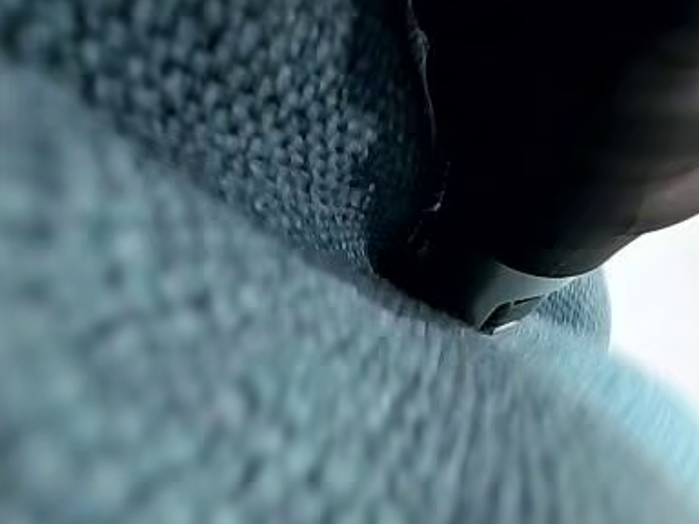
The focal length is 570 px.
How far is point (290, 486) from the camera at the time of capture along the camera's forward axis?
0.200 feet

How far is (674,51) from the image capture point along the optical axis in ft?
0.173

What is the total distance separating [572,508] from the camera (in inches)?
2.98

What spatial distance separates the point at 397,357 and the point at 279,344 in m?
0.018

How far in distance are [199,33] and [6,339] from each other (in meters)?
0.043

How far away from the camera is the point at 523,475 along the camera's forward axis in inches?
2.99

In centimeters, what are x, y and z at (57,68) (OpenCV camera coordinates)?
(-3.2, -2.1, 6.1)

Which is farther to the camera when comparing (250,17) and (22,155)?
(250,17)

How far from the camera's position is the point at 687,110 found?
6.1 cm

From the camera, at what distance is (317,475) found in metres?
0.063

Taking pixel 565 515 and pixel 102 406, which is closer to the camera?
pixel 102 406

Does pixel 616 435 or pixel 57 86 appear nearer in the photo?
pixel 57 86

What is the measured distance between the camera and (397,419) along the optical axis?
0.072 meters

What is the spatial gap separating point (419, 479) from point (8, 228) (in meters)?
0.052

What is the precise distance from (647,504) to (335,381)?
0.046 metres

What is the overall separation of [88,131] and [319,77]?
3.6 cm

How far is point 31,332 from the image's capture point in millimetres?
52

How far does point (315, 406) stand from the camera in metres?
0.066

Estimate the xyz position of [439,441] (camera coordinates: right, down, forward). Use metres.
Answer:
(0.011, 0.023, 0.073)

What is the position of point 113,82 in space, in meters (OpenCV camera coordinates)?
(-0.028, -0.021, 0.066)
